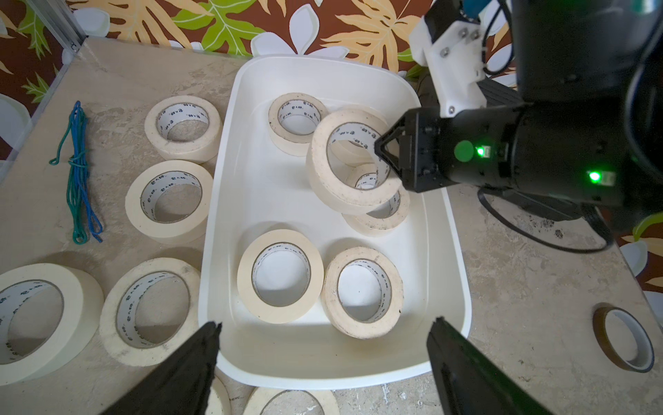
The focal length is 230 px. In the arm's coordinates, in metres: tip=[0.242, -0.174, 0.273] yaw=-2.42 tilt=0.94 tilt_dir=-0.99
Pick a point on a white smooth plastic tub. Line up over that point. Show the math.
White smooth plastic tub: at (298, 355)
Spot straight below the gripper: (295, 330)
Gap right in the picture: about 0.005 m
Gap up in the picture: about -0.027 m
Picture right, in the arm's axes = (cos(yaw), sin(yaw)) = (cos(-2.42), sin(-2.42)) = (-0.751, -0.661)
Picture up, in the arm's axes = (-sin(yaw), cos(yaw)) = (0.661, -0.751)
Move = gap right * picture right + gap up * picture up = 0.005 * (-0.751, -0.661) + (-0.027) * (0.661, -0.751) = (-0.022, 0.017) m
Goal = tip + move = (0.242, -0.174) + (-0.022, 0.017) = (0.220, -0.157) m
Length of the move = sqrt((-0.022)^2 + 0.017^2) = 0.028 m
Lined up before moving (within 0.02 m)? 0.028 >= 0.02, so no
